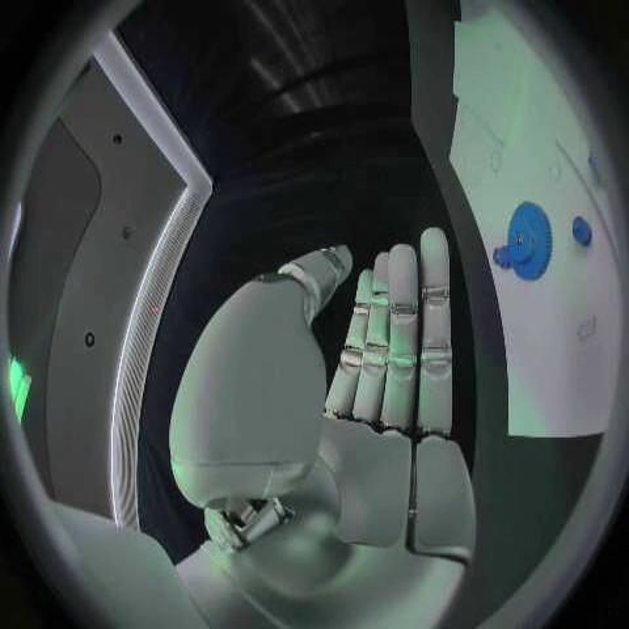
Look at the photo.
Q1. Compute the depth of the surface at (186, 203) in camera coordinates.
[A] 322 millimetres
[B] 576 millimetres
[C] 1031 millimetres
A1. C

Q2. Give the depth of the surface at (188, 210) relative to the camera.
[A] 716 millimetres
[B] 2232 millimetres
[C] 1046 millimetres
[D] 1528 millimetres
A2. C

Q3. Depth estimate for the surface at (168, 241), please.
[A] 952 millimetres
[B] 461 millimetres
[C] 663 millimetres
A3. A

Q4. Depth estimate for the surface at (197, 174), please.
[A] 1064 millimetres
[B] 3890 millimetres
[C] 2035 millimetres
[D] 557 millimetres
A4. A

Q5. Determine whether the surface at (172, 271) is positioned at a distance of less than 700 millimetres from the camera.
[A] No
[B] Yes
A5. A

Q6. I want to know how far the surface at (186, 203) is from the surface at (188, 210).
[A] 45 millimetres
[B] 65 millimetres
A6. A

